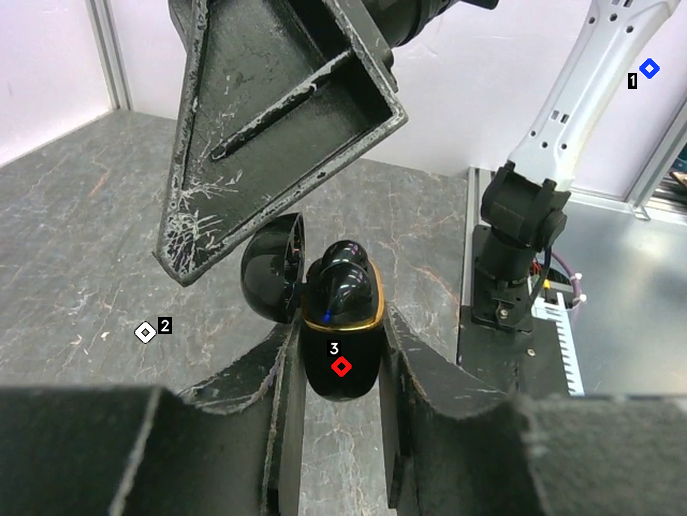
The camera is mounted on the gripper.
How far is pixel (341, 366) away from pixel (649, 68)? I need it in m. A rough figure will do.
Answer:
0.76 m
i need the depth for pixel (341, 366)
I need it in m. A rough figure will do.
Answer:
0.12 m
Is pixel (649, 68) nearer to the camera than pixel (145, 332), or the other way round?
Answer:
Pixel (145, 332)
